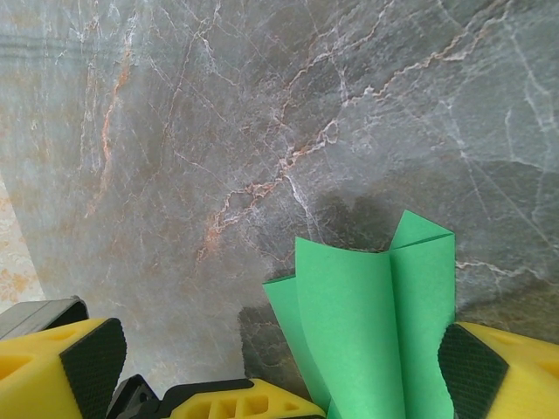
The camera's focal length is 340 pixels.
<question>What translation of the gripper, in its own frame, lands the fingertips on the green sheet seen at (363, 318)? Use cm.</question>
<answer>right: 2.2, up: 0.3, forward: 0.3</answer>
